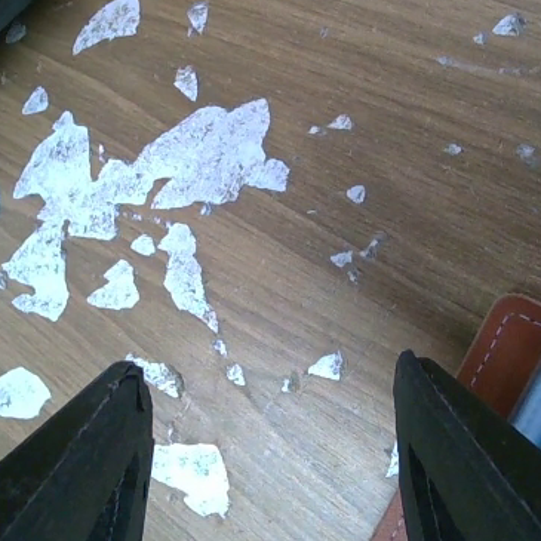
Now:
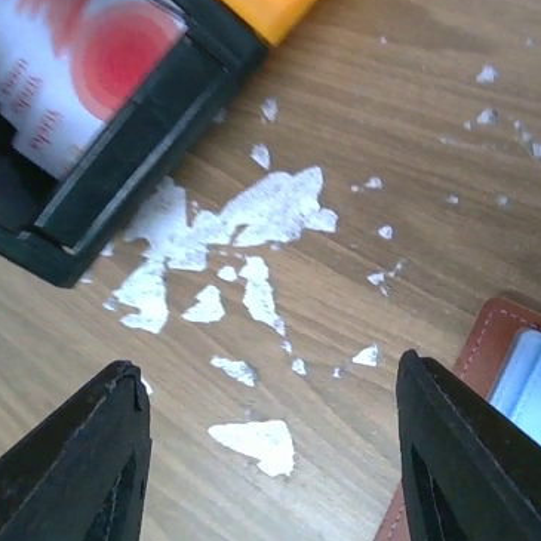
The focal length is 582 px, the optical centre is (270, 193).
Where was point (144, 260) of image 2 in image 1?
[39, 223]
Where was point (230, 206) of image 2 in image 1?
[146, 153]
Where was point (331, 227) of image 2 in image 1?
[280, 185]
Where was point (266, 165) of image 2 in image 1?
[193, 96]
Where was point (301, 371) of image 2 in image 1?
[239, 381]
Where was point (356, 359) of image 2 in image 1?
[313, 369]
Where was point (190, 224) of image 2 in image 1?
[95, 177]
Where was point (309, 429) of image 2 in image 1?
[248, 458]
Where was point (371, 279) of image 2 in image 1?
[335, 260]
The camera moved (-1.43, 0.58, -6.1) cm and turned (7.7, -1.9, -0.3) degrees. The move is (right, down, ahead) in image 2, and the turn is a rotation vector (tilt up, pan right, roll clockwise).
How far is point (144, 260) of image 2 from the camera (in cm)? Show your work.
Match in image 1: (39, 223)
Lens distortion: small
Without the rotation = (39, 223) rotated by (-7.7, 1.9, 0.3) degrees = (57, 300)
Shift in x = 57 - 144 = -87 px
Pixels from centre = 57 - 270 = -213 px
Depth = (focal length * move right - pixels from centre * move ahead) / shift = (582 * (-1.43) - (-213) * (-6.1)) / (-87) = (-832.26 - 1299.3) / (-87) = -2131.56 / (-87) = 24.5 cm
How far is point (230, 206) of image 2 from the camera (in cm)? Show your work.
Match in image 1: (146, 153)
Lens distortion: small
Without the rotation = (146, 153) rotated by (-7.7, 1.9, 0.3) degrees = (166, 231)
Shift in x = 166 - 230 = -64 px
Pixels from centre = 166 - 270 = -104 px
Depth = (focal length * move right - pixels from centre * move ahead) / shift = (582 * (-1.43) - (-104) * (-6.1)) / (-64) = (-832.26 - 634.4) / (-64) = -1466.66 / (-64) = 22.9 cm
